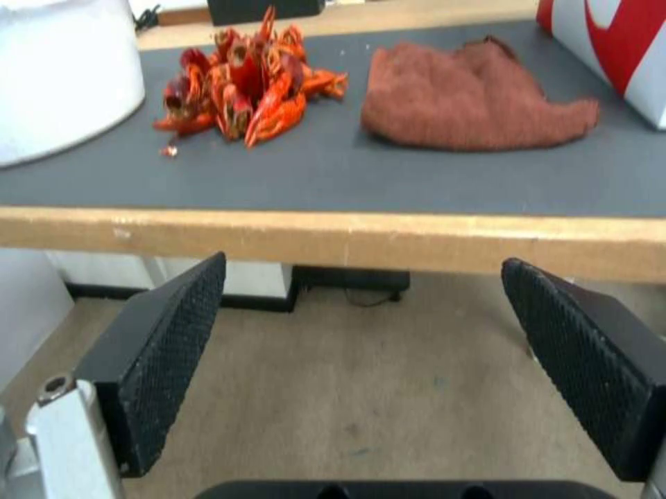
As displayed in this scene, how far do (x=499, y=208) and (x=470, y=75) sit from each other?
0.137 metres

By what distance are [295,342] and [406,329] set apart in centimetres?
37.3

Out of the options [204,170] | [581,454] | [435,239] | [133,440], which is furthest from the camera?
[581,454]

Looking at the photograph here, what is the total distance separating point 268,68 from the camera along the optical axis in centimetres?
31.2

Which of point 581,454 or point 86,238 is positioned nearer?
point 86,238

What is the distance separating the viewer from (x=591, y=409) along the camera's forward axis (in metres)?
0.083

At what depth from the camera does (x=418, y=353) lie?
1.054 m

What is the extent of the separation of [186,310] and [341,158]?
0.174 metres

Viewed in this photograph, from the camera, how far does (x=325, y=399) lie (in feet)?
3.275

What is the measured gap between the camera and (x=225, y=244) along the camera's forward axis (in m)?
0.219

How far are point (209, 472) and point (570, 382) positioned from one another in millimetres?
1003

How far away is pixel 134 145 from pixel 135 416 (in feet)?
0.947

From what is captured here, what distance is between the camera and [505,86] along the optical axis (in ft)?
0.822

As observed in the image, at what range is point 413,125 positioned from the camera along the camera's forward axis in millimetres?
243

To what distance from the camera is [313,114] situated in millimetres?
311

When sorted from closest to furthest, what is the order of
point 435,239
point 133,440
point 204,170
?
point 133,440, point 435,239, point 204,170

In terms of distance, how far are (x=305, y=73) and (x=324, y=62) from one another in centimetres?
10.8

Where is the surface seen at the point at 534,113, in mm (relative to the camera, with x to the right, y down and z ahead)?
(138, -71, 229)

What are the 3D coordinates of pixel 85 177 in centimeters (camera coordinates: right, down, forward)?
(-20.2, -4.5, 27.5)

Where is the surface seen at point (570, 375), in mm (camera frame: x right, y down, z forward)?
(64, 25, 90)

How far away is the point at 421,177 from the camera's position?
8.79 inches

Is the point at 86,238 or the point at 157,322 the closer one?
the point at 157,322

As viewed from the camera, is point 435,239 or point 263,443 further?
point 263,443
